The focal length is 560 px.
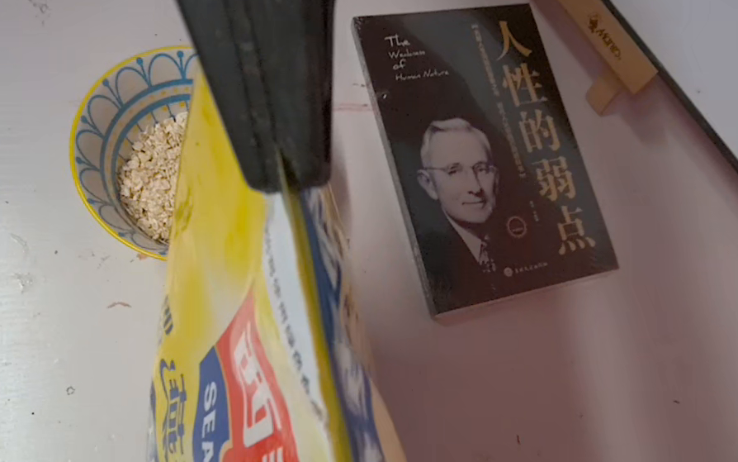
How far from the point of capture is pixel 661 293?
16.34 inches

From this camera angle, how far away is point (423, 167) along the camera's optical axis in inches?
15.46

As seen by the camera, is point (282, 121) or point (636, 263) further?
point (636, 263)

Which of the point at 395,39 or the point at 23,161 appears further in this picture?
the point at 395,39

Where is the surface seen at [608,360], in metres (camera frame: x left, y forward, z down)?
(-0.172, 0.386, 0.088)

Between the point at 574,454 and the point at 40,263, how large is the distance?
1.158 ft

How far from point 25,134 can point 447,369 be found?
0.293 m

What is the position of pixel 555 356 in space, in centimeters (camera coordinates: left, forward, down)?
(-13.1, 37.8, 8.3)

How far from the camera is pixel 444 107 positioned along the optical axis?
0.413m

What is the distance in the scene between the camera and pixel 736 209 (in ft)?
1.508

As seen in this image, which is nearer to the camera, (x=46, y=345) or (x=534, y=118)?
(x=46, y=345)

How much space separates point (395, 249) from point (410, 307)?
0.039m

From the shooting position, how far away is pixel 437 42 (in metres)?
0.432

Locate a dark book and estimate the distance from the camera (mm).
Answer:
[483, 154], 406 mm

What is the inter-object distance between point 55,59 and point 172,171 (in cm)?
12.3

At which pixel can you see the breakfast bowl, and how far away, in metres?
(96, 120), 0.314 metres

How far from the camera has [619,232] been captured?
1.395 feet

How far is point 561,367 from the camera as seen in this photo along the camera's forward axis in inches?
14.80

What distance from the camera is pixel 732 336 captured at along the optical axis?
0.416m
